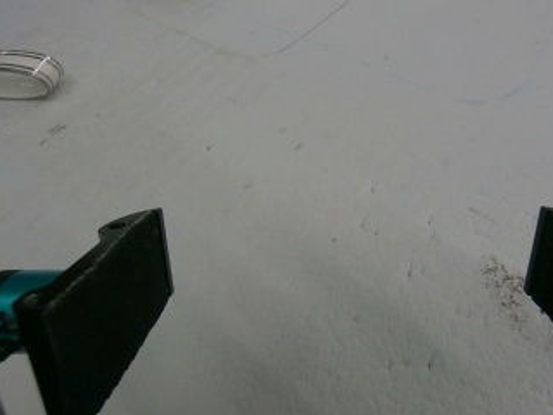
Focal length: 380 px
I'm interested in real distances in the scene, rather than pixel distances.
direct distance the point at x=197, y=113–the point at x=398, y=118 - 10.5 cm
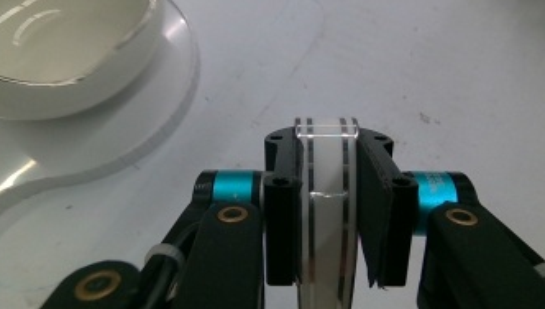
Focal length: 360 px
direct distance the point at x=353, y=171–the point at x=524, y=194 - 21.2 cm
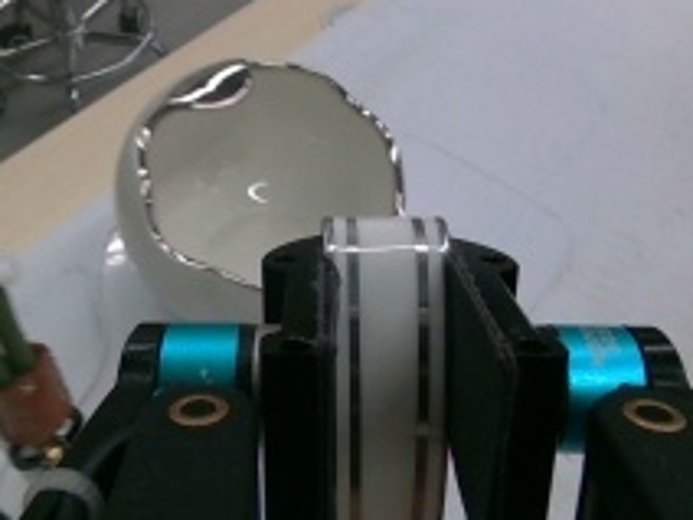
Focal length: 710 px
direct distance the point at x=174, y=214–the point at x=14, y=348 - 17.2 cm
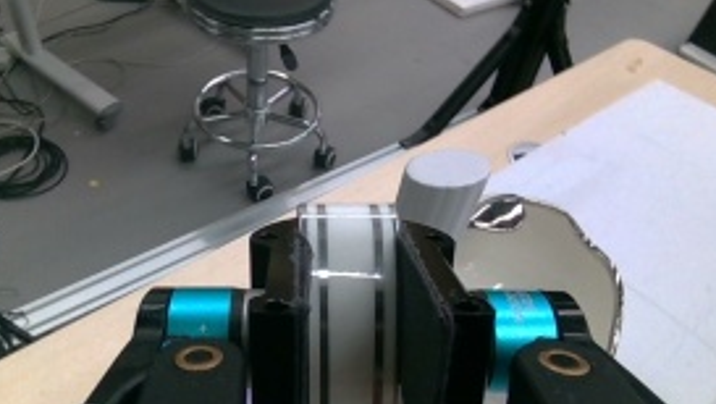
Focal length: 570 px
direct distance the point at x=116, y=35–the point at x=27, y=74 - 33.3 cm
